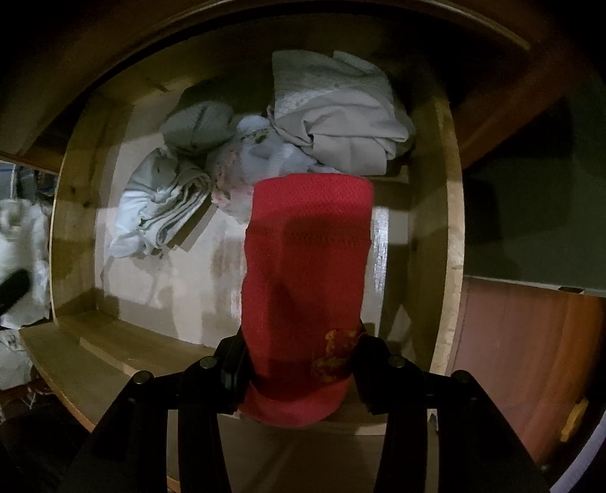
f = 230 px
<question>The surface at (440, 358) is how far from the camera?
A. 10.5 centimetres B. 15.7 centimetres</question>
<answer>A. 10.5 centimetres</answer>
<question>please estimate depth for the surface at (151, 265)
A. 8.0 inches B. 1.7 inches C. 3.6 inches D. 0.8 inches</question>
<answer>A. 8.0 inches</answer>
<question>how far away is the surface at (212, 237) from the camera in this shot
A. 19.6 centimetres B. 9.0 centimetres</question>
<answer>A. 19.6 centimetres</answer>
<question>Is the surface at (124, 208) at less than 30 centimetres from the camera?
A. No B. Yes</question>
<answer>B. Yes</answer>
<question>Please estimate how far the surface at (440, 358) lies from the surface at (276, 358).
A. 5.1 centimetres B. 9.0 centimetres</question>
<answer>B. 9.0 centimetres</answer>
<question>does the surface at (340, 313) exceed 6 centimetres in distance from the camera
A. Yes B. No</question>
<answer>A. Yes</answer>
